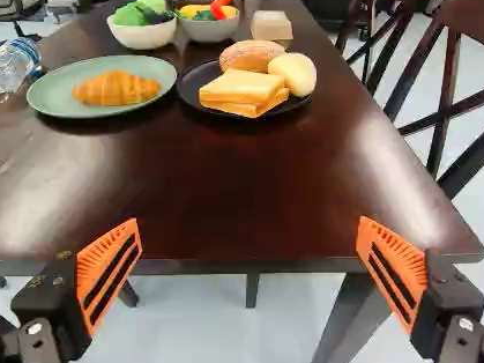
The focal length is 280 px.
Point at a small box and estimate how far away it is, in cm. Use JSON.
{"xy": [269, 24], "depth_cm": 65.1}
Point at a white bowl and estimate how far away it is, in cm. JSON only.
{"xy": [154, 36], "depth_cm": 65.0}
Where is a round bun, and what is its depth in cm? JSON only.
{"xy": [298, 71], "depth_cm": 47.0}
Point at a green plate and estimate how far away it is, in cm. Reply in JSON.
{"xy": [49, 96], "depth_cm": 47.4}
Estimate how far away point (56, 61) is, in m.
0.62
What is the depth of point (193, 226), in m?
0.29
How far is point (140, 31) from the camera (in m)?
0.63
